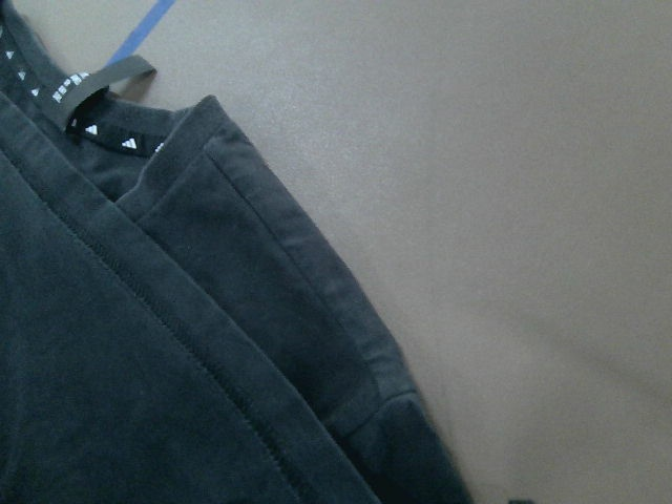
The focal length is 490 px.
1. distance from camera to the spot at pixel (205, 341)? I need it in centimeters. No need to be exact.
18
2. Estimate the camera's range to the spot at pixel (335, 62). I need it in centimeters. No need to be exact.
21
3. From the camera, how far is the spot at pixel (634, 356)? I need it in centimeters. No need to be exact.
15
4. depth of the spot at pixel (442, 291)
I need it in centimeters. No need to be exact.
17
